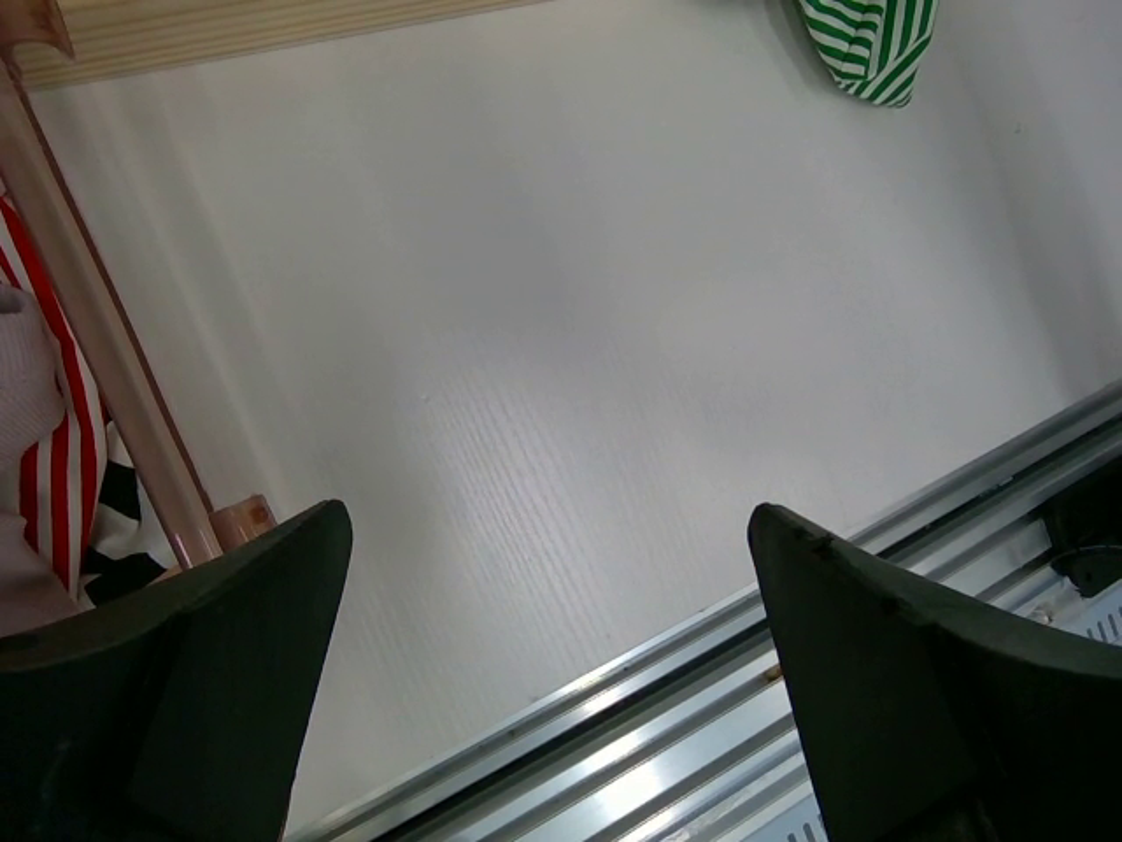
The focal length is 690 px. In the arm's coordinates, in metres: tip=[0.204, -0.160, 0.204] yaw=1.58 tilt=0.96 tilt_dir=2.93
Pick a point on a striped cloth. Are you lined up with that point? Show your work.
Striped cloth: at (870, 42)
Spot straight below the gripper: (439, 487)
Gap right in the picture ≈ 0.227 m
Gap up in the picture ≈ 0.249 m
Picture right, in the arm's axes = (cos(yaw), sin(yaw)) = (cos(1.58), sin(1.58)) = (-0.009, 1.000)
Picture up, in the arm's axes = (-sin(yaw), cos(yaw)) = (-1.000, -0.009)
Move = gap right * picture right + gap up * picture up = 0.227 * (-0.009, 1.000) + 0.249 * (-1.000, -0.009) = (-0.251, 0.225) m
Target = tip + move = (0.204, -0.160) + (-0.251, 0.225) = (-0.047, 0.065) m
Distance to move = sqrt((-0.251)^2 + 0.225^2) = 0.337 m
Lined up (within 0.02 m)? 0.337 >= 0.02, so no
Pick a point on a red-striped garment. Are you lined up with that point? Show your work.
Red-striped garment: at (63, 465)
Spot straight below the gripper: (439, 487)
Gap right in the picture ≈ -0.143 m
Gap up in the picture ≈ 0.009 m
Picture right, in the arm's axes = (cos(yaw), sin(yaw)) = (cos(1.58), sin(1.58)) = (-0.009, 1.000)
Picture up, in the arm's axes = (-sin(yaw), cos(yaw)) = (-1.000, -0.009)
Move = gap right * picture right + gap up * picture up = -0.143 * (-0.009, 1.000) + 0.009 * (-1.000, -0.009) = (-0.008, -0.143) m
Target = tip + move = (0.204, -0.160) + (-0.008, -0.143) = (0.196, -0.303) m
Distance to move = sqrt((-0.008)^2 + (-0.143)^2) = 0.143 m
Lined up (within 0.02 m)? 0.143 >= 0.02, so no
